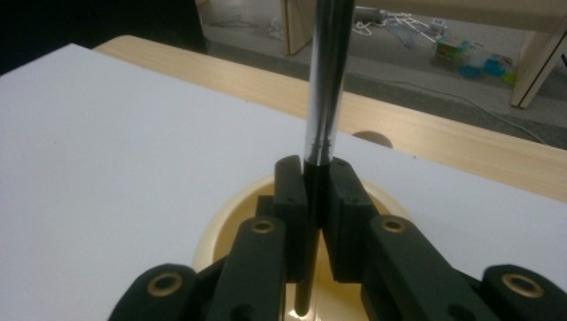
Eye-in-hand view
Give me the depth of pixel (360,55).
=> 5.9 feet
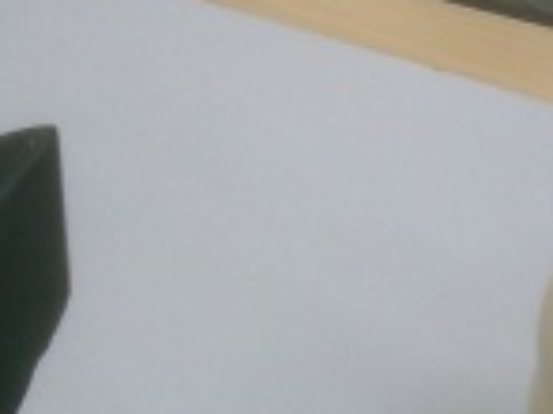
Give me the depth of pixel (385,175).
=> 1.2 feet
